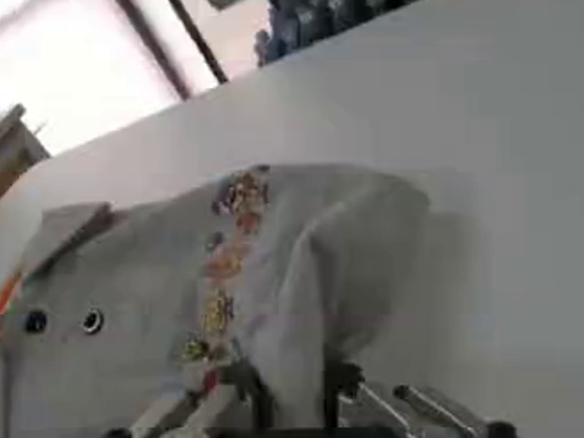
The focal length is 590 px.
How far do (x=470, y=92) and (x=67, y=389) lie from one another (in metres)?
0.27

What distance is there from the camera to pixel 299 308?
21.1cm

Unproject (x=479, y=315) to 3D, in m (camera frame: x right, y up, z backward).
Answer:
(0.069, -0.036, -0.216)

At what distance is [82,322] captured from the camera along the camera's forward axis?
1.037ft

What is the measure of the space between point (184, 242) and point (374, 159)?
116mm

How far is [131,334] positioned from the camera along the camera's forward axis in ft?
0.95

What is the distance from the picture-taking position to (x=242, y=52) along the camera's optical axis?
6.889ft

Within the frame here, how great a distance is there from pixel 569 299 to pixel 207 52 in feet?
4.04

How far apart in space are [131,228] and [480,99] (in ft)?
0.68

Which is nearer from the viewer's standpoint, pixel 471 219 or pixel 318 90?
pixel 471 219

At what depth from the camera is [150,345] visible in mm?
279

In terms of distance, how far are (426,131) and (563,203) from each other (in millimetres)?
107

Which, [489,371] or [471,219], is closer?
[489,371]

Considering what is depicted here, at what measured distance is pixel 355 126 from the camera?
375mm

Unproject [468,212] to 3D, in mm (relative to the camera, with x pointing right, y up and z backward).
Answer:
(78, 2, -261)

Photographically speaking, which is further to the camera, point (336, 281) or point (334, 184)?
point (334, 184)

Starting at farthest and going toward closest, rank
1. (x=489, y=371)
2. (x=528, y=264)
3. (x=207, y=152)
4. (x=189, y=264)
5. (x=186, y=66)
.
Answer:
(x=186, y=66) → (x=207, y=152) → (x=189, y=264) → (x=528, y=264) → (x=489, y=371)

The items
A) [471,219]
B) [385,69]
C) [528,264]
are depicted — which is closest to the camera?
[528,264]

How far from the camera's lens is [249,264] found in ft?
0.90

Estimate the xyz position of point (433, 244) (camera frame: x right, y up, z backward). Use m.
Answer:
(0.062, -0.011, -0.258)

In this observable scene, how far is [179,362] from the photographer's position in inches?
10.23

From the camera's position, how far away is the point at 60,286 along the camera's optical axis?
345 millimetres

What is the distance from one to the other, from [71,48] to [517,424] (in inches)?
96.90
